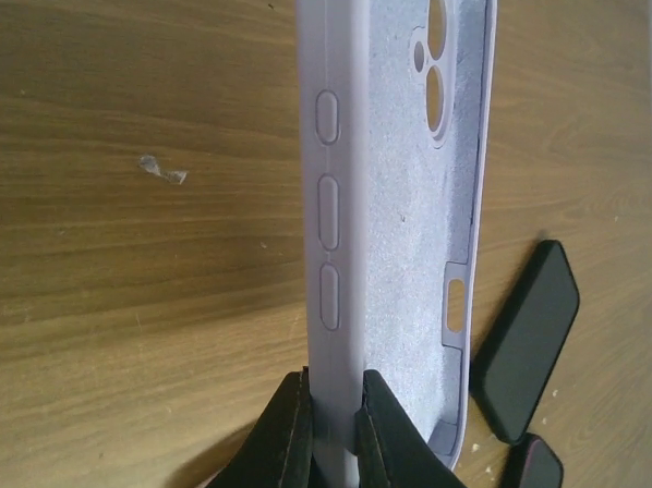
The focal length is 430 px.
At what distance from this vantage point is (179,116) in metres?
0.156

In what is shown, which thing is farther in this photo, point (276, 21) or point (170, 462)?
point (276, 21)

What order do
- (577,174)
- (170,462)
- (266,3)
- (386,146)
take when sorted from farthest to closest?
(577,174)
(266,3)
(170,462)
(386,146)

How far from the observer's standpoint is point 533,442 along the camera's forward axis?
1.001ft

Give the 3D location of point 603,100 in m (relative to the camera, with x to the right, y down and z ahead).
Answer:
(0.287, -0.148, 0.434)

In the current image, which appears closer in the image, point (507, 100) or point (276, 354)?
point (276, 354)

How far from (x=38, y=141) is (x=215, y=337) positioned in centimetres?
8.8

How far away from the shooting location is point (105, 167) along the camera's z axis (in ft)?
0.463

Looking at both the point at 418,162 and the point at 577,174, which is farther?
the point at 577,174

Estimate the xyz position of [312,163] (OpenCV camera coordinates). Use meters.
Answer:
(-0.002, -0.012, 0.064)

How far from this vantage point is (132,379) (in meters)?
0.146

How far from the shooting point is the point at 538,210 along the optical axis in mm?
336

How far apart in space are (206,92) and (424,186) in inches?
3.88

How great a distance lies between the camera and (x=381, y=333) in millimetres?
105

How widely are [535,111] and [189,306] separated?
30.9cm

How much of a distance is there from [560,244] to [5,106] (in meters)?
0.353

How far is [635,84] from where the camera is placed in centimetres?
50.0

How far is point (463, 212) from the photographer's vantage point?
0.122 m

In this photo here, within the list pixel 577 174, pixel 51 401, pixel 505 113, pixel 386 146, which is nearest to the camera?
pixel 386 146

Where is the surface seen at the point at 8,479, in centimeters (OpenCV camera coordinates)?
(-9.2, 6.9, 12.4)

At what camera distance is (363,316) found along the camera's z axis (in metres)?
0.071

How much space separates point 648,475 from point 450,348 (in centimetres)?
59.5
